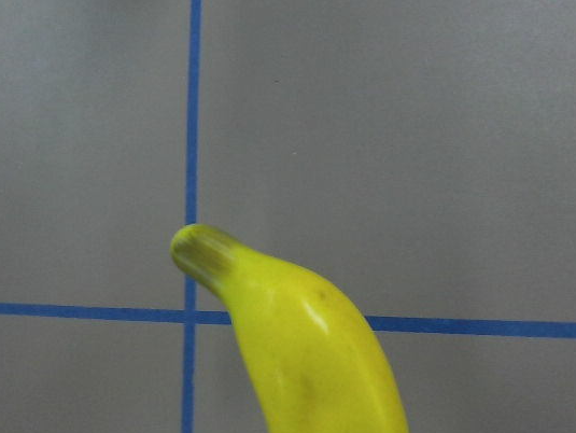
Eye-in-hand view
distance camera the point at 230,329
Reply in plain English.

From the lens, the point at 230,329 is about 40 cm away.

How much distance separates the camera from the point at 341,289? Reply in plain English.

Measured from the camera, the point at 341,289 is 38 cm away.

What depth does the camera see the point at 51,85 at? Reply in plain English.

From the viewpoint of this photo, the point at 51,85 is 50 cm away.

